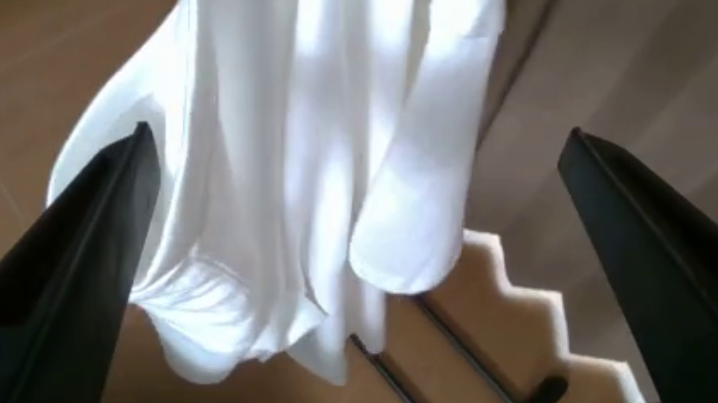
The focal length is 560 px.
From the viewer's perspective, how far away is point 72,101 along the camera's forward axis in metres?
1.441

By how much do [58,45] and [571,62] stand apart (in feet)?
4.590

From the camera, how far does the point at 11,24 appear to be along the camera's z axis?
153.6cm

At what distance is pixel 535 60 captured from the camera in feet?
2.656

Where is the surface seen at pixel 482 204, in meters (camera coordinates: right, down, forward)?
(0.260, 0.005, 1.200)

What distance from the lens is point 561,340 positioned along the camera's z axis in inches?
50.98

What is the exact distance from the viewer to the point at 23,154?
1350 millimetres

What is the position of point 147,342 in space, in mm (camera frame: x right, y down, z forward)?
(-456, 305, 1185)

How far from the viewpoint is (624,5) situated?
0.692m

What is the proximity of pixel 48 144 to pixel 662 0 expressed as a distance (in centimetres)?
135.8

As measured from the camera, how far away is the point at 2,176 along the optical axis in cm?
131.5

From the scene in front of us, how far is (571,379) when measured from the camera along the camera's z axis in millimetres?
1266

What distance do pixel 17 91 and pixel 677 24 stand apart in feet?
4.965

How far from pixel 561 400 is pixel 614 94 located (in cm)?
73.5

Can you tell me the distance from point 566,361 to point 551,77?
0.727 m

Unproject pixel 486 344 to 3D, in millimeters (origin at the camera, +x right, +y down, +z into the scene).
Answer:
(283, 319, 1283)

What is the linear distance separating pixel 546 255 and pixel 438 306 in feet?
0.983

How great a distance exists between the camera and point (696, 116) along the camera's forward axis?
2.329ft
